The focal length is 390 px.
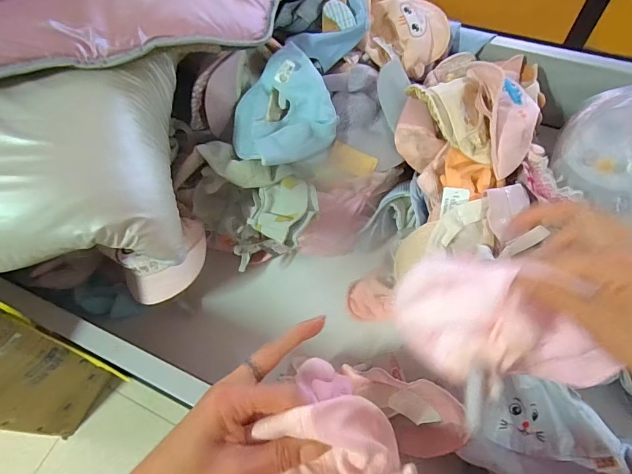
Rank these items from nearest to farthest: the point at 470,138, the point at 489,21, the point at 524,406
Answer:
the point at 524,406 → the point at 470,138 → the point at 489,21

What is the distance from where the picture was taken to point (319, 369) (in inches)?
11.29

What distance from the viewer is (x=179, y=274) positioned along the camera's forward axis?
57.9cm

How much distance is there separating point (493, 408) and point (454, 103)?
41.3 cm

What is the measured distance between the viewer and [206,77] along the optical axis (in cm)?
58.8

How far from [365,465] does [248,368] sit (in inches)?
3.95

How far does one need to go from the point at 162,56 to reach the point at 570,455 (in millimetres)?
703

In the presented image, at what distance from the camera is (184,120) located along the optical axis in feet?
2.166

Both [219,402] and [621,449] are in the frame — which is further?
[621,449]

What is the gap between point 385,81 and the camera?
60.1 centimetres

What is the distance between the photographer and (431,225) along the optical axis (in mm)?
558

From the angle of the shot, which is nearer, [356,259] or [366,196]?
[366,196]

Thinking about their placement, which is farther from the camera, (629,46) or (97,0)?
(629,46)

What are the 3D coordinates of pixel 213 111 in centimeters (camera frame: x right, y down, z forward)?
(-16.0, -19.5, 61.3)

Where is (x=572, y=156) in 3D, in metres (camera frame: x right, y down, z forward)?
(0.388, -0.121, 0.596)

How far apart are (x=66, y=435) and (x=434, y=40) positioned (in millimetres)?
1476

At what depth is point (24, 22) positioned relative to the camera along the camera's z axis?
45.6 centimetres

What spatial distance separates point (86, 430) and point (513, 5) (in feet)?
8.268

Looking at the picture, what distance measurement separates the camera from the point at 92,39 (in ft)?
1.530

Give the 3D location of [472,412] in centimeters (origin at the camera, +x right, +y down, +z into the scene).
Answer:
(11.2, 12.5, 28.1)

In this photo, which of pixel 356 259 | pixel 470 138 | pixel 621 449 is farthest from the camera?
pixel 356 259

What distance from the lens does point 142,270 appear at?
0.576 meters

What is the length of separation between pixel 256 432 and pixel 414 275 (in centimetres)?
16.0
